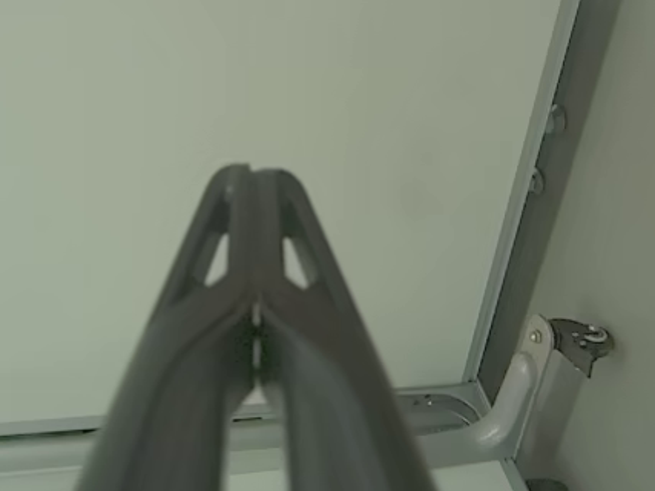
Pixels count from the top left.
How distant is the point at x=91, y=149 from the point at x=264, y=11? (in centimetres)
Approximately 24 centimetres.
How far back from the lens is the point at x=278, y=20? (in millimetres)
Close to 759 millimetres.
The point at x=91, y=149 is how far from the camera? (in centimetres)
80 centimetres or so.
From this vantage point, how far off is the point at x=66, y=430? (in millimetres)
I'd estimate 1050 millimetres.
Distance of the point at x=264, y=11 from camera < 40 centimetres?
Nope
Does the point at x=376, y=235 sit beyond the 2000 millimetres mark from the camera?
Nope
